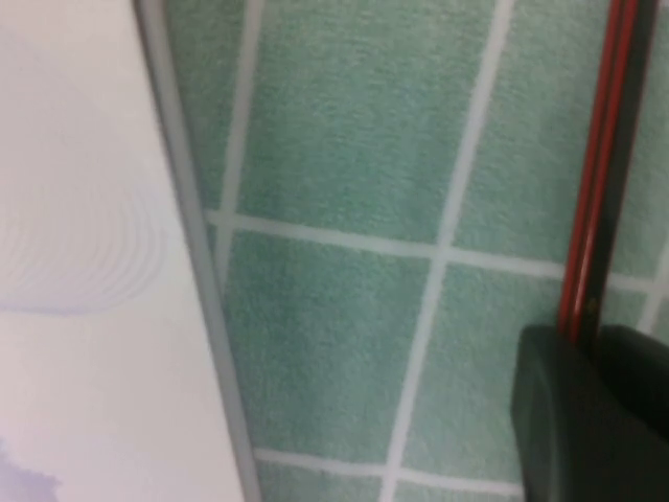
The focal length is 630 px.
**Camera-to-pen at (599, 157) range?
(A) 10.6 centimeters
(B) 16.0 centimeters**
A

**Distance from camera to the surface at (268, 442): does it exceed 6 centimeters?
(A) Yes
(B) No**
A

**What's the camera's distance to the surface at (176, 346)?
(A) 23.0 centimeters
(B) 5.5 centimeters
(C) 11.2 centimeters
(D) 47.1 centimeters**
C

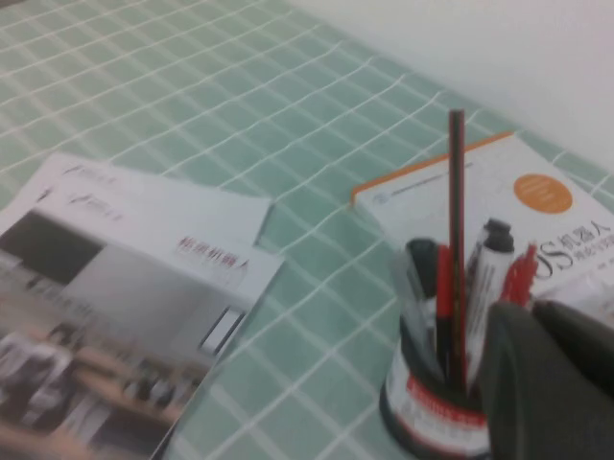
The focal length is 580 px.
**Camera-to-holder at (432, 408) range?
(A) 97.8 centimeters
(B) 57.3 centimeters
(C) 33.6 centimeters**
C

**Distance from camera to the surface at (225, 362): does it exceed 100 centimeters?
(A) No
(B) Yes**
A

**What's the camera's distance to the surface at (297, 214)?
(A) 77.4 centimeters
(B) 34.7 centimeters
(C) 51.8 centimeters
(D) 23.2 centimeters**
C

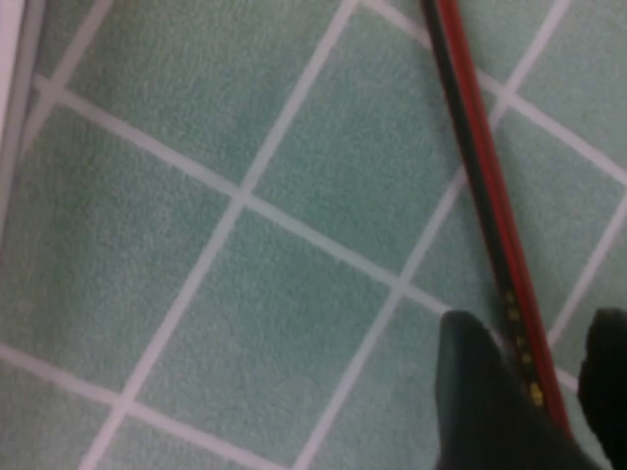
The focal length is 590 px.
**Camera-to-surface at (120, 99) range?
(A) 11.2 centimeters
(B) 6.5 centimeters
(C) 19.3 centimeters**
A

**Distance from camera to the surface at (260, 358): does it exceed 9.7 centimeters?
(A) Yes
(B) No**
A

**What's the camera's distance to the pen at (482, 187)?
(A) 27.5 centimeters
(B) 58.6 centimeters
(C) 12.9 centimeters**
C

